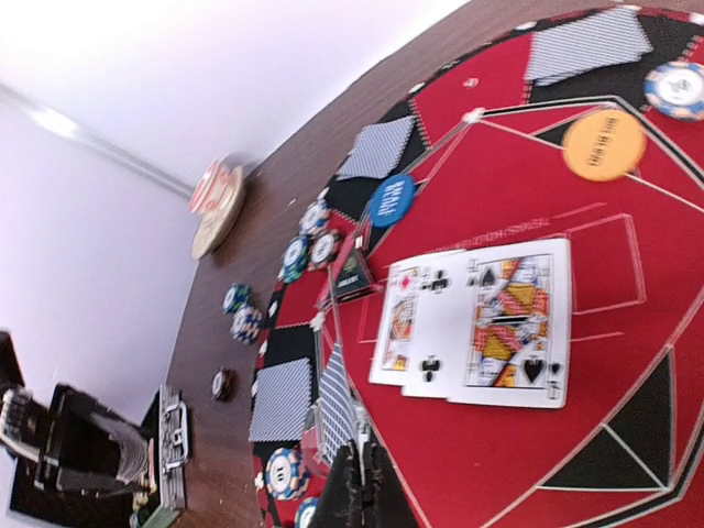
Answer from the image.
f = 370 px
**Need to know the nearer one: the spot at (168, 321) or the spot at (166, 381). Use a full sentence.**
The spot at (168, 321) and the spot at (166, 381) differ in depth, and the closer of them is the spot at (166, 381).

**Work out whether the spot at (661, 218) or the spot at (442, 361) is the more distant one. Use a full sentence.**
Measured from the camera, the farther of the spot at (661, 218) and the spot at (442, 361) is the spot at (442, 361).

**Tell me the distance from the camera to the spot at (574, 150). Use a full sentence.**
The camera sees the spot at (574, 150) at a depth of 7.1 in.

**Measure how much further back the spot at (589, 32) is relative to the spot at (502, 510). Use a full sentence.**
How much farther the spot at (589, 32) is than the spot at (502, 510) from the camera: 2.5 in.

